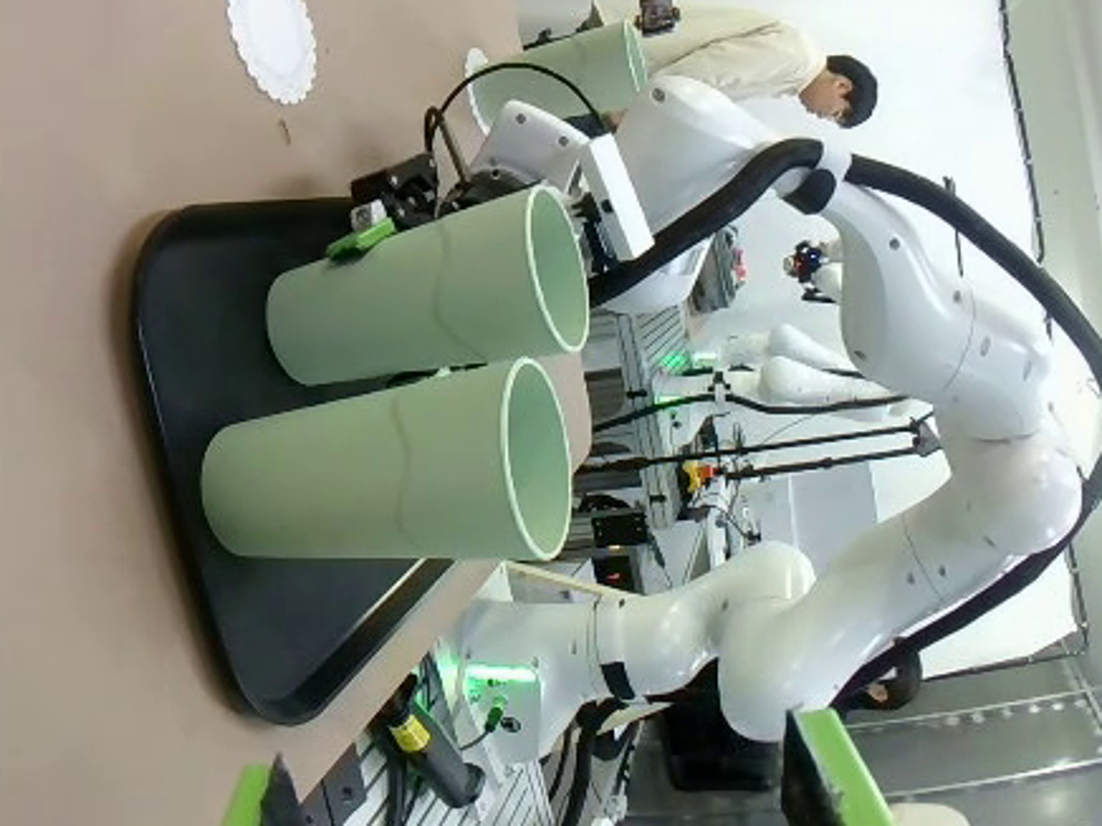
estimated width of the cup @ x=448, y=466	0.070 meters
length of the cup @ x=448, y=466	0.168 meters
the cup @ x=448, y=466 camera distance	0.351 meters
